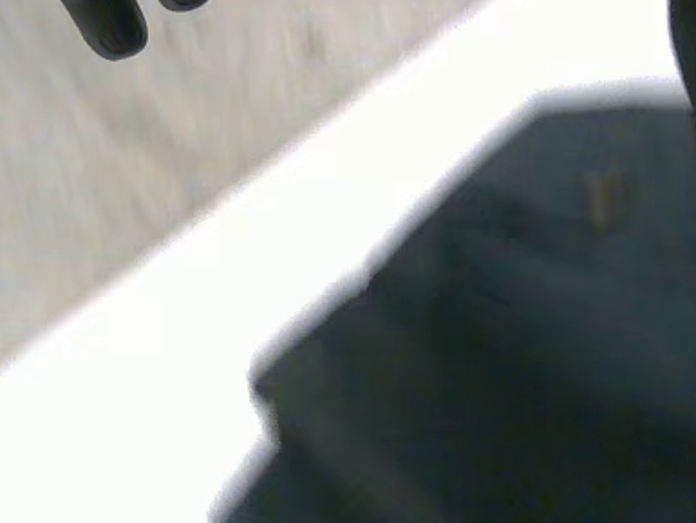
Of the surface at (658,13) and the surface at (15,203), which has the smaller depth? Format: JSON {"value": "surface at (658,13)"}
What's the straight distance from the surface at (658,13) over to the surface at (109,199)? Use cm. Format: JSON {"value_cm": 45.6}
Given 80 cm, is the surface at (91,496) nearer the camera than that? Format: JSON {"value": true}
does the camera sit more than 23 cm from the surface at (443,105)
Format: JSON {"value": true}
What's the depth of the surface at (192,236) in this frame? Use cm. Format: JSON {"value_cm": 61.5}
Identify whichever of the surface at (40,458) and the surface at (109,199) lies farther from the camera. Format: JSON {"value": "surface at (109,199)"}
